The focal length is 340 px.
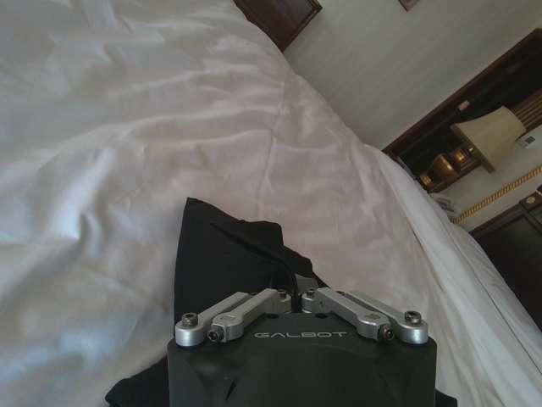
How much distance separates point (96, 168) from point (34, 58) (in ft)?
0.452

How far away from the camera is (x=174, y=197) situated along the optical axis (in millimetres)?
345

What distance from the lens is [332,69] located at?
3.256m

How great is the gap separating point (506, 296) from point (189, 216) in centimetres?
166.3

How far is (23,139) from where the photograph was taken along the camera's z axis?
26.6 cm

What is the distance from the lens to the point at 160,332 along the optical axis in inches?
9.95

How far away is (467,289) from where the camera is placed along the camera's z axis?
0.969 m

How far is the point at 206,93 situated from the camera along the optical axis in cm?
57.3

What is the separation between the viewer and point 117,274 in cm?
25.1

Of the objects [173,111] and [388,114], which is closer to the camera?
[173,111]

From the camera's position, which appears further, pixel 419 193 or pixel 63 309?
pixel 419 193

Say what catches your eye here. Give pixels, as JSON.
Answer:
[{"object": "black cloth", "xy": [229, 254]}]

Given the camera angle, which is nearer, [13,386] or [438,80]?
[13,386]

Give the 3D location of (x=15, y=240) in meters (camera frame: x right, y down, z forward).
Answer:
(-0.163, 0.020, 0.210)

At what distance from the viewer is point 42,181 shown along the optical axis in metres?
0.247

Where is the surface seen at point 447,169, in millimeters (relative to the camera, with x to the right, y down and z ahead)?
(1246, -283, 2365)

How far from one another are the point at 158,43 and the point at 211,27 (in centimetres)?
37.7

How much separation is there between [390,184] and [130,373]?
1341 millimetres
